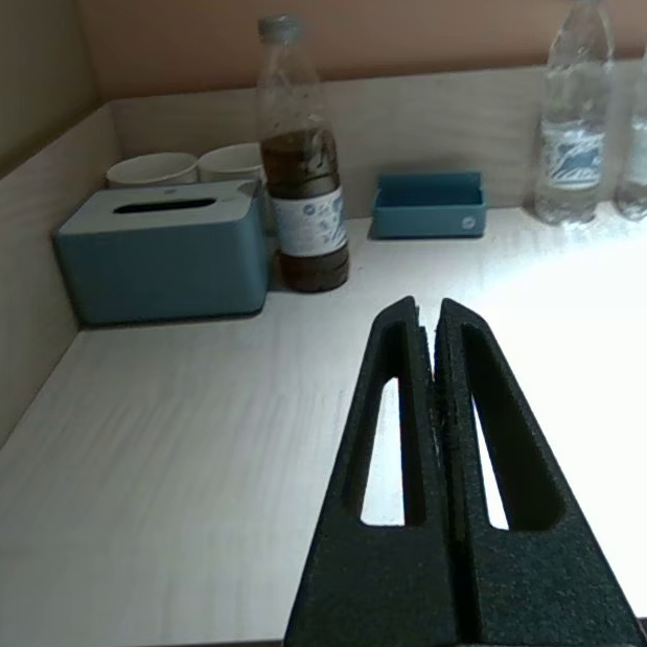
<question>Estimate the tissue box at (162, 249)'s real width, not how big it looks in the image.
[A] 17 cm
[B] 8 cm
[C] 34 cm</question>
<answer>[A] 17 cm</answer>
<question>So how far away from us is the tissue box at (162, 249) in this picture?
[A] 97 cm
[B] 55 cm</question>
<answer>[B] 55 cm</answer>
